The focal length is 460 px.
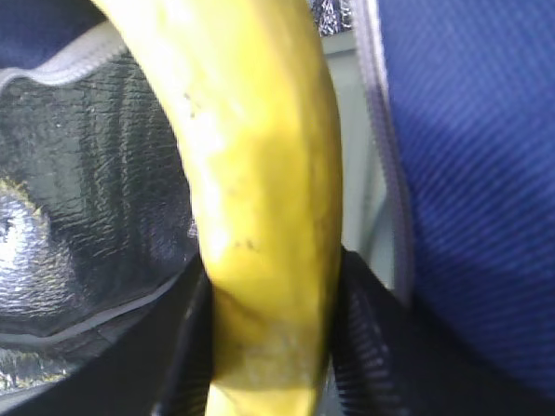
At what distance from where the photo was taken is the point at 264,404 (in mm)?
103

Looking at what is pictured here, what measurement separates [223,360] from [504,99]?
7.4 cm

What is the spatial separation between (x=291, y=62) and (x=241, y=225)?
0.102 feet

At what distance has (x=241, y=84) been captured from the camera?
0.078 metres

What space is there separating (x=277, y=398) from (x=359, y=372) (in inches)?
0.97

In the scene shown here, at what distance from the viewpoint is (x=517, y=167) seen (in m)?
0.072

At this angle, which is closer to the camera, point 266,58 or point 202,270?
point 266,58

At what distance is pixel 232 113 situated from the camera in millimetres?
79

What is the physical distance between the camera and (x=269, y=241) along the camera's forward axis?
0.286 ft

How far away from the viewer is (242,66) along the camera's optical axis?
7.6 cm

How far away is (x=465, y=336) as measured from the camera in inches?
3.40

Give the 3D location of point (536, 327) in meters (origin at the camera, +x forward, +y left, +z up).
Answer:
(0.073, -0.040, -0.019)

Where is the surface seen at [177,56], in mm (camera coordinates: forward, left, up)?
(77, 17, 26)

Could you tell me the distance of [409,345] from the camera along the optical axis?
77 millimetres

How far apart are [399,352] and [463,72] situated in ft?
0.151

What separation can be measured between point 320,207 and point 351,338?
0.027 meters

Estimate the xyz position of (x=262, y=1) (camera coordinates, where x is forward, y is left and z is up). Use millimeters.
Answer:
(74, 3, 34)

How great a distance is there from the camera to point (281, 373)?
10.0cm

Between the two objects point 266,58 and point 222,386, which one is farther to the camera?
point 222,386

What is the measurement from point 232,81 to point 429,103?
35mm
